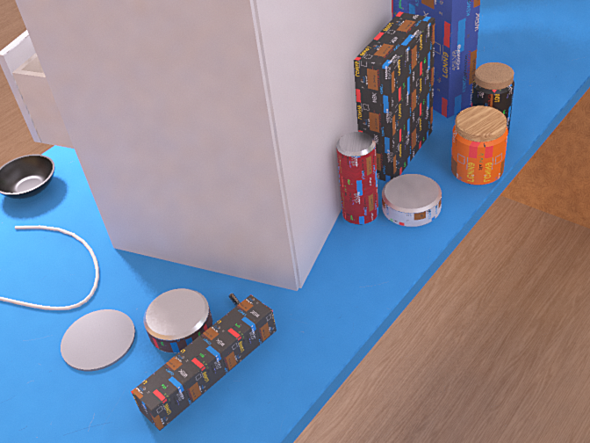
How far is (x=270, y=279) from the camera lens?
0.981 metres

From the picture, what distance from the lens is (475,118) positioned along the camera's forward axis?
3.457 feet

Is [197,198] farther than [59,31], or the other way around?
[197,198]

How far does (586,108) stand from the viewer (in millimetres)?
1867

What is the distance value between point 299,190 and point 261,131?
0.126m

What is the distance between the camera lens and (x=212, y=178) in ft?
2.915

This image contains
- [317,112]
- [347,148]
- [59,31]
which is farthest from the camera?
[347,148]

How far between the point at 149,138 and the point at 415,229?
1.307ft

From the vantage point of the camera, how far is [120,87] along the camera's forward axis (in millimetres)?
841

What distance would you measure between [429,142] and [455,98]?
0.093 metres

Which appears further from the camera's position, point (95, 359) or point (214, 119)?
point (95, 359)

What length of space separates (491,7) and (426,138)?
460 mm

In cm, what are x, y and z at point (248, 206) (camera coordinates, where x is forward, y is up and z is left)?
(89.7, 1.9, 5.8)

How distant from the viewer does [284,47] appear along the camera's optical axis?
781 millimetres

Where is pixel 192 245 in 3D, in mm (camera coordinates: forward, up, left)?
(998, -33, 141)

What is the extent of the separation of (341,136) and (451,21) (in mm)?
264

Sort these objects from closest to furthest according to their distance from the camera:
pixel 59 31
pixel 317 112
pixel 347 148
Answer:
pixel 59 31, pixel 317 112, pixel 347 148

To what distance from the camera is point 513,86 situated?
110.2 centimetres

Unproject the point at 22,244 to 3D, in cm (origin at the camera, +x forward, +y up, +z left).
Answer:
(110.7, -3.6, 41.7)

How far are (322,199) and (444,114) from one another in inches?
13.64

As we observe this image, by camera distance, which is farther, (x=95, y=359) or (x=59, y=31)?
(x=95, y=359)

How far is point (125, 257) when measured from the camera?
1061 millimetres

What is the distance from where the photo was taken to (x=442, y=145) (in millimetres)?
1170
